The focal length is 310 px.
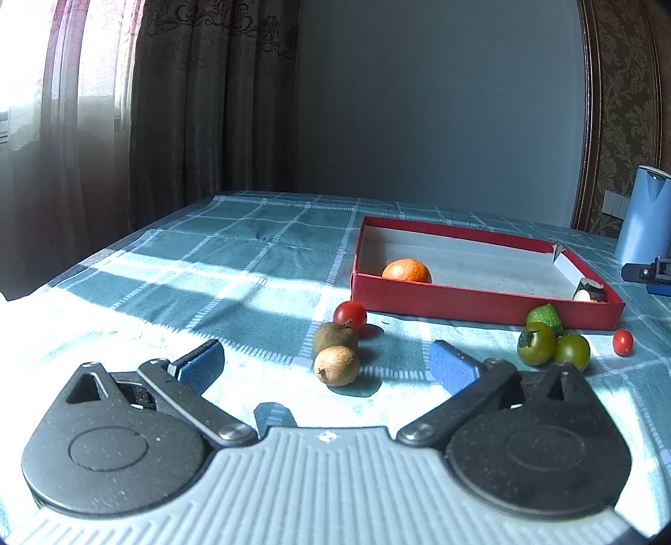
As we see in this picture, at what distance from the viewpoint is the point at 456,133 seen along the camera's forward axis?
1.07m

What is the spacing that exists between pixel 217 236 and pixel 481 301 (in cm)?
34.2

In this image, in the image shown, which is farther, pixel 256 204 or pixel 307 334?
pixel 256 204

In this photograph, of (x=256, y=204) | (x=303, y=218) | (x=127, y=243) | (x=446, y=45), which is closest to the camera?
(x=127, y=243)

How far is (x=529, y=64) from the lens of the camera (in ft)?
2.75

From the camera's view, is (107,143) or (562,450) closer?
(562,450)

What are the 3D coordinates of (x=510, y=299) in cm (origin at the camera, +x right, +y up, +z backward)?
(15.8, -2.9, -23.6)

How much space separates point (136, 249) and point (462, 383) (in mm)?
407

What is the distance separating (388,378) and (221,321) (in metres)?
0.13

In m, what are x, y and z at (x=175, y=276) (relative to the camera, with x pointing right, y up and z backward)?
(-0.158, -0.010, -0.299)

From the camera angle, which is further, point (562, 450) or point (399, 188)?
point (399, 188)

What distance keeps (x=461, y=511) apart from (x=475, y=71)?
4.389 ft

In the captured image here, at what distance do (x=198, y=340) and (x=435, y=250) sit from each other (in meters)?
0.32

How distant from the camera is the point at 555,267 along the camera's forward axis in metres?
0.38

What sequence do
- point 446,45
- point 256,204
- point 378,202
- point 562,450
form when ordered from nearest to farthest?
point 562,450
point 256,204
point 378,202
point 446,45

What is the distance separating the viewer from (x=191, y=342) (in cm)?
20.4

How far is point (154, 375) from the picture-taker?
84 millimetres

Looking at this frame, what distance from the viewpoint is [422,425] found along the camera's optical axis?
6.2 centimetres

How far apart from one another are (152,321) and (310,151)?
1.25 metres

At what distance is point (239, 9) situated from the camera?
2.491ft

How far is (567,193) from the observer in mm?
946

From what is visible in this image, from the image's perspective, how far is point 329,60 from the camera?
3.762 ft

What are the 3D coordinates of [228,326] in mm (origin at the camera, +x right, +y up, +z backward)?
(-76, -46, -228)
